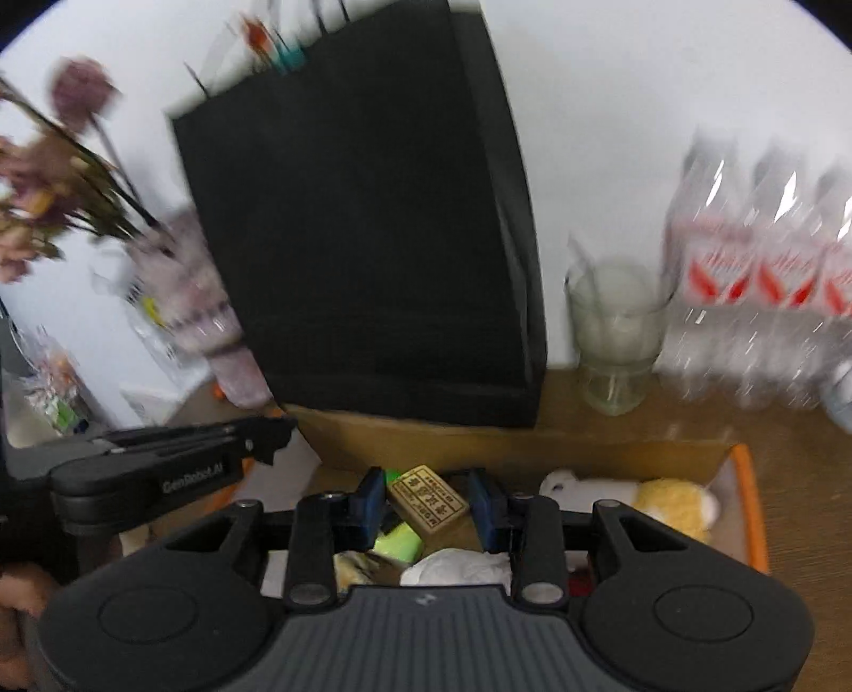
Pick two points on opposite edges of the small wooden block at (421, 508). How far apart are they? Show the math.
Physical size ≈ 2.0 cm
Endpoints: (406, 523), (448, 483)
Size in the image = √((448 - 406)² + (523 - 483)²) = 58 px
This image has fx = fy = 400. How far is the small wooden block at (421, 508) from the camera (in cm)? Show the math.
Distance from the camera = focal length · physical size / size in the image = 400 · 2.0 / 58 = 13.8 cm
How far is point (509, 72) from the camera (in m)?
0.214
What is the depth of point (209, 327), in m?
0.354
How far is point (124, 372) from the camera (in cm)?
85.6
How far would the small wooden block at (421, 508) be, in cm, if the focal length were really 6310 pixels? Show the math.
Distance from the camera = focal length · physical size / size in the image = 6310 · 2.0 / 58 = 217.6 cm
